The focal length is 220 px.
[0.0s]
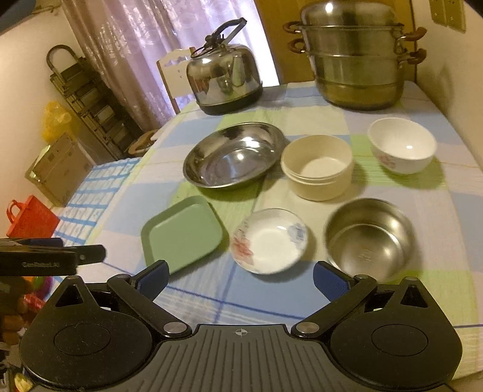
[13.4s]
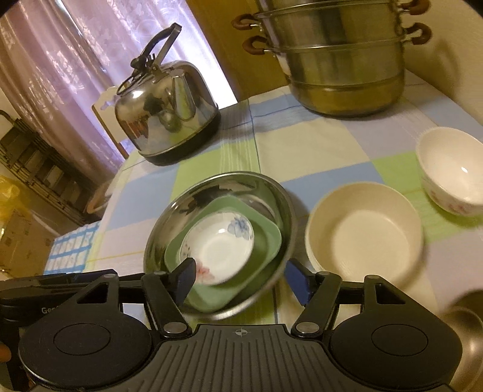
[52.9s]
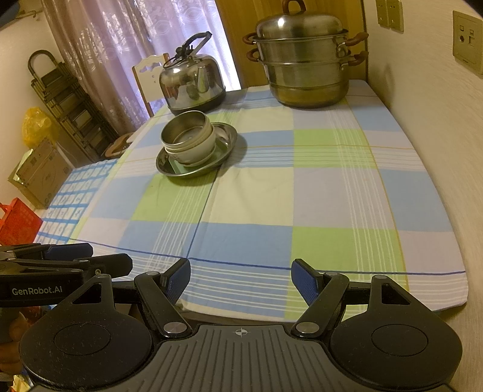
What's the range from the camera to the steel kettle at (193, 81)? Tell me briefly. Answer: 63.9 cm from the camera.
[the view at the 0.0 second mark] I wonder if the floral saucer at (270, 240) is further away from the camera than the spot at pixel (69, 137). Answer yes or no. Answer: No
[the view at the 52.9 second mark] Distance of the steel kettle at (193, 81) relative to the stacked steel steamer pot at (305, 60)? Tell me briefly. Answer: Close to 36.3 cm.
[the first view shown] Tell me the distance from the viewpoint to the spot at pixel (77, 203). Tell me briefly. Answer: About 120.6 cm.
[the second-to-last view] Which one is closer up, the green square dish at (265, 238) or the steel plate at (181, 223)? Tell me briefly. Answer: Going with the green square dish.
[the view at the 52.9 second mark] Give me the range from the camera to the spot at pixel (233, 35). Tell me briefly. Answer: 63.5 cm, roughly.
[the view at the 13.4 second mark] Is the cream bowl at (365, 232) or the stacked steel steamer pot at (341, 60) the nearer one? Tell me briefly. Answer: The closer one is the cream bowl.
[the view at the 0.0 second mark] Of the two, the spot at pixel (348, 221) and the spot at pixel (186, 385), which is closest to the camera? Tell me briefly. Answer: It looks like the spot at pixel (186, 385) is nearer.
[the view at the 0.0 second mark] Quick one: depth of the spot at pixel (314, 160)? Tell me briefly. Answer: Somewhere near 38.9 cm.
